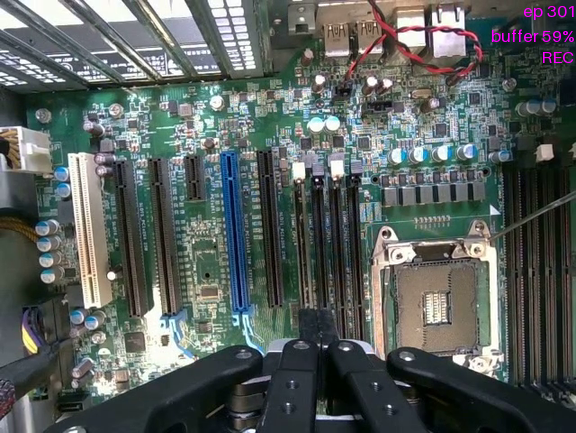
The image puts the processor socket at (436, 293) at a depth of 21 centimetres.
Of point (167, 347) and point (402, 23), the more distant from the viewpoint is point (167, 347).
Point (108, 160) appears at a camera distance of 20 centimetres.
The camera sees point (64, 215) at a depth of 20 centimetres.
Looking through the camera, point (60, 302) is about 20 centimetres away.
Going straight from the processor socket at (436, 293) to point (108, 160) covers 21 centimetres.
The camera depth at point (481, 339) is 22 centimetres.
